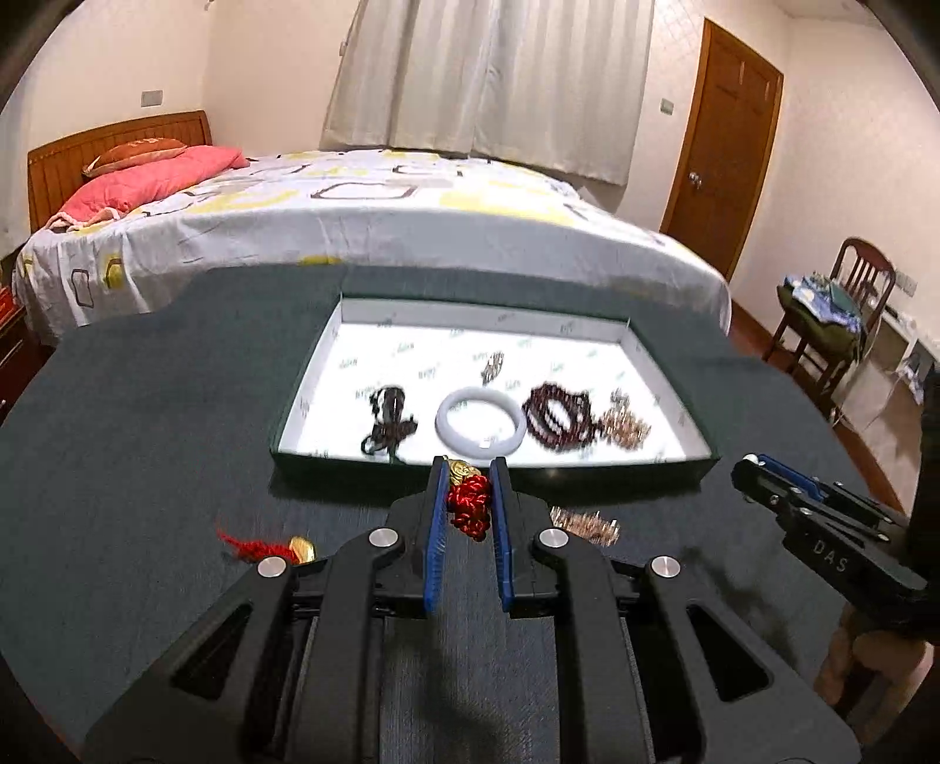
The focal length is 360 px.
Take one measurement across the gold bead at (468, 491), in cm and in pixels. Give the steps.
Real size ≈ 2.5 cm
Endpoints: (468, 535), (469, 464)
Size in pixels = √((469 − 468)² + (535 − 464)²) = 71 px
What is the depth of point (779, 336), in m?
1.271
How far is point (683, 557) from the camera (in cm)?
20.4
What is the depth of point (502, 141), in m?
1.581
